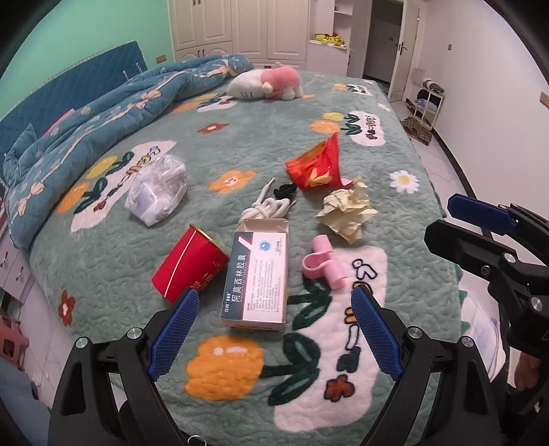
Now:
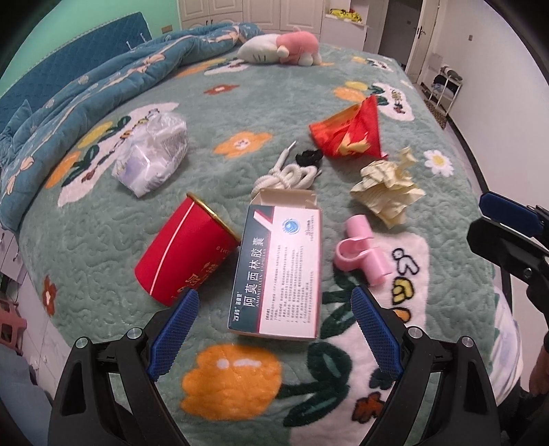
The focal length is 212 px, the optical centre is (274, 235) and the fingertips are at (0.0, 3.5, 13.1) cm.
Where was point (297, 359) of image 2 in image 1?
[275, 345]
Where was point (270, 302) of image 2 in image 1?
[249, 298]
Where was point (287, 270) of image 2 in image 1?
[262, 276]
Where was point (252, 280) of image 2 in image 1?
[237, 284]
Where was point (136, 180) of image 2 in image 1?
[146, 212]
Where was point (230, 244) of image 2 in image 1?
[222, 259]
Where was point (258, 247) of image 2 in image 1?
[241, 261]
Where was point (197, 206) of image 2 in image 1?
[198, 234]
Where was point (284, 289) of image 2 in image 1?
[259, 289]
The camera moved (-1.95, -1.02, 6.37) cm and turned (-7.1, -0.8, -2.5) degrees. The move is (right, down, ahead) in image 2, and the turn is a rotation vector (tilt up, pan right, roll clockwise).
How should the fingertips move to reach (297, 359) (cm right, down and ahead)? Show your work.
In image 1: (275, 345)
Lens distortion: large, but it mostly cancels out here
Without the rotation = (275, 345) rotated by (7.1, 0.8, 2.5) degrees = (274, 314)
Parallax in y = 314 - 359 = -45 px
Pixels from centre = 314 - 235 = 79 px
Depth = (focal length × move down - pixels from centre × move ahead) / parallax = (212 × (-1.02) - 79 × 6.37) / (-45) = (-216.24 - 503.23) / (-45) = -719.47 / (-45) = 16.0 cm
Right of the camera ≈ 2.0 cm
Down from the camera ≈ 10.6 cm
Offset = (right, down, depth) - fingertips = (2.0, 10.6, 16.0) - (0.0, 3.5, 13.1) = (2.0, 7.1, 2.9) cm
If I closed now, would that point be between the fingertips? no
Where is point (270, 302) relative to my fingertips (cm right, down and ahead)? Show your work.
In image 1: (249, 298)
Lens distortion: small
Without the rotation = (249, 298) rotated by (7.1, 0.8, 2.5) degrees = (251, 269)
Parallax in y = 269 - 302 = -33 px
Pixels from centre = 269 - 235 = 34 px
Depth = (focal length × move down - pixels from centre × move ahead) / parallax = (212 × (-1.02) - 34 × 6.37) / (-33) = (-216.24 - 216.58) / (-33) = -432.82 / (-33) = 13.1 cm
Right of the camera ≈ -0.3 cm
Down from the camera ≈ 4.3 cm
Offset = (right, down, depth) - fingertips = (-0.3, 4.3, 13.1) - (0.0, 3.5, 13.1) = (-0.3, 0.8, 0.0) cm
If I closed now, would that point be between the fingertips? yes
